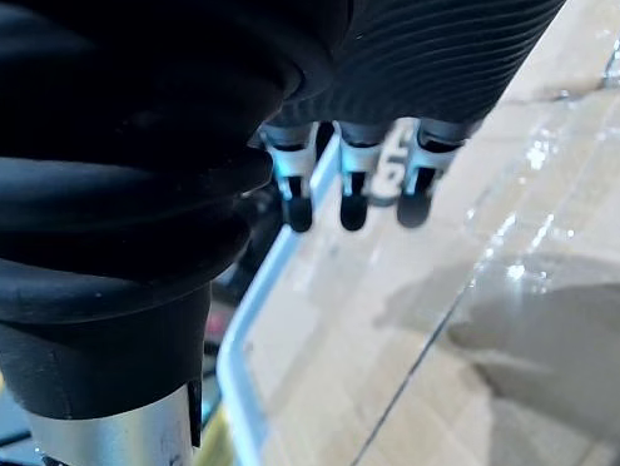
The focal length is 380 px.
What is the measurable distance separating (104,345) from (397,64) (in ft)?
0.249

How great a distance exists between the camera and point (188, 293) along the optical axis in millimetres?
60

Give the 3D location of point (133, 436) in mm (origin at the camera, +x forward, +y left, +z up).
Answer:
(70, 34, -39)

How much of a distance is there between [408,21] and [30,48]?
0.058 meters

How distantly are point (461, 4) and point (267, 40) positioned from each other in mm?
38

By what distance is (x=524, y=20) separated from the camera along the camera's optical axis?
0.244ft

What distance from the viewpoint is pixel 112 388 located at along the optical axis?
0.063m

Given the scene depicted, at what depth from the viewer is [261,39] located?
4.9 centimetres

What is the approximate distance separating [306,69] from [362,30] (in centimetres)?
1.9

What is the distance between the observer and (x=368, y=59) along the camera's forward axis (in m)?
0.080

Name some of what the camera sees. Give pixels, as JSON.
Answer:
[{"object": "cardboard box", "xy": [512, 325]}]

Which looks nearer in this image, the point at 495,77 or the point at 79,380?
the point at 79,380

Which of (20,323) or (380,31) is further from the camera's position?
(380,31)

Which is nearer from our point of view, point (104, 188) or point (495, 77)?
point (104, 188)

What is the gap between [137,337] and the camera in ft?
0.202

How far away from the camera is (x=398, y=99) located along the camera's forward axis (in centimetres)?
9.3

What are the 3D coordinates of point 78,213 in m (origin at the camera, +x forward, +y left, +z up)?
(0.046, 0.028, 0.002)

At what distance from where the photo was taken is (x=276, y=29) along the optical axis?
5.0 cm
